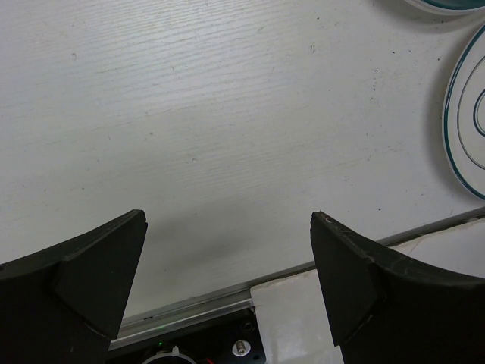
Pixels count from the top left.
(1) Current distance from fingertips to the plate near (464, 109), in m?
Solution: 0.291
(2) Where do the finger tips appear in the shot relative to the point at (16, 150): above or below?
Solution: below
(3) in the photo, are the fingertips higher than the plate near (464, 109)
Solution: no
